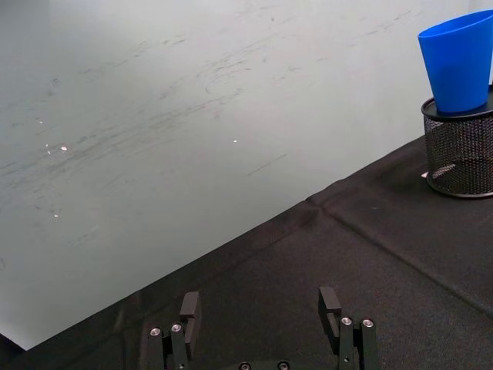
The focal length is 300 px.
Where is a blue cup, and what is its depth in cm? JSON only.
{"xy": [457, 45], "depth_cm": 27.4}
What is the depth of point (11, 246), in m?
0.609
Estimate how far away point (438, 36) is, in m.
0.278
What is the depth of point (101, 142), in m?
0.609
